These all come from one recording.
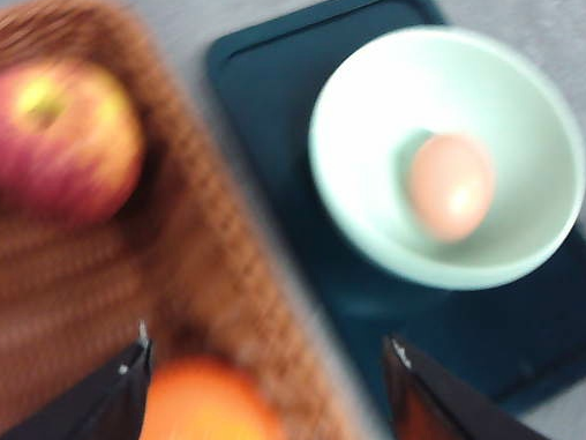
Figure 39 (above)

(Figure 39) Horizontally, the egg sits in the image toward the right.
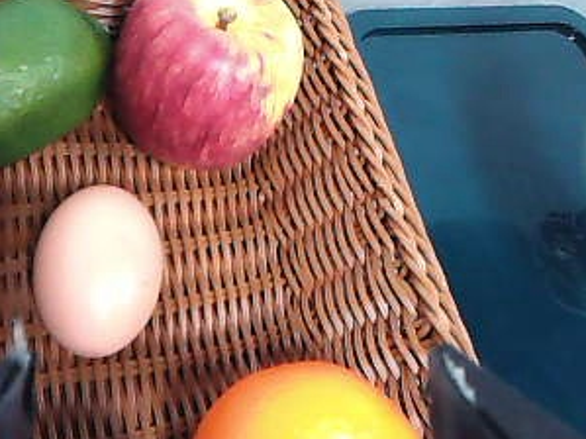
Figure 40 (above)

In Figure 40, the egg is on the left.
